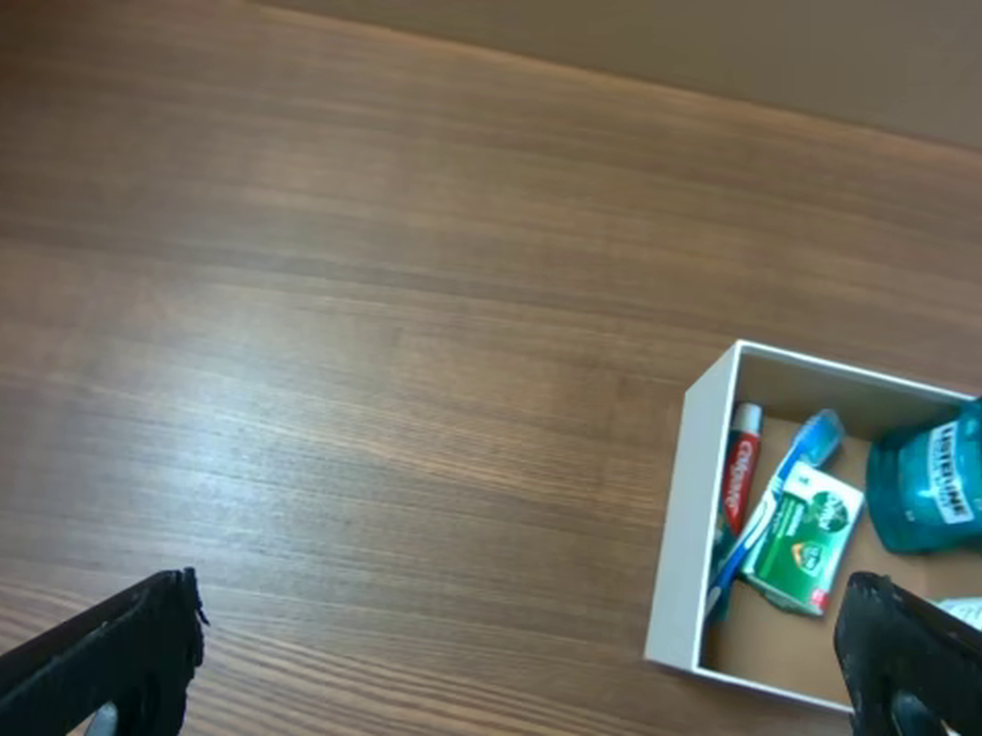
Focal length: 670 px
**how far do I still have to push forward to be even with the blue bottle
Round it.**
23cm ahead.

**Need to align with the box at pixel column 764, row 651: what's my horizontal and vertical correction? Round it.**
Correction is 15cm right and 28cm down.

**What's the remaining forward stroke to the box at pixel column 764, row 651? Round it.**
Roughly 23cm ahead of the tips.

**Sideways adjustment for the red Colgate toothpaste tube? Round it.**
Close to 15cm right.

**How far ahead along the tool axis is the green soap pack from the TCP? Round it.**
It's 25cm.

**Tell me the sideways distance I'd have to cover to line up with the green soap pack. Round it.**
That's 17cm right.

